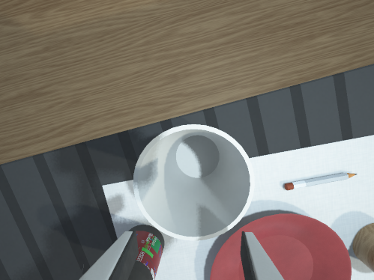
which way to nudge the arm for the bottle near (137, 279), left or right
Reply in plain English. Relative to the end effector, the bottle near (137, 279) falls on the left.
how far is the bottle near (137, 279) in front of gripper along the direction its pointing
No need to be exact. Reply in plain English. The approach-axis offset between the TCP and the bottle near (137, 279) is 4 cm.
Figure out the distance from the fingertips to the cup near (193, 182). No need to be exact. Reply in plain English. Straight-line range from the fingertips to the cup near (193, 182): 12 cm.
